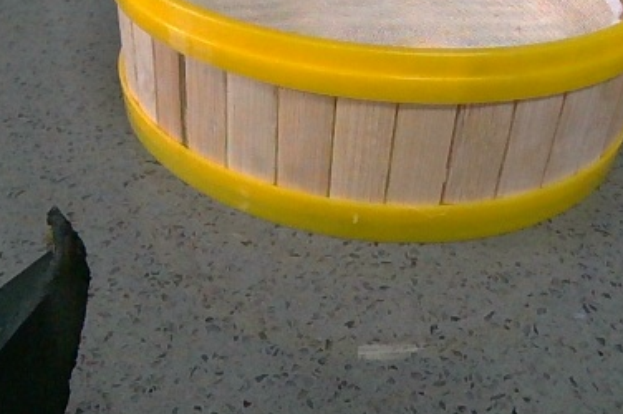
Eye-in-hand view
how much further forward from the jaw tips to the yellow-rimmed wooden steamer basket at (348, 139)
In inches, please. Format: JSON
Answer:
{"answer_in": 3.5}
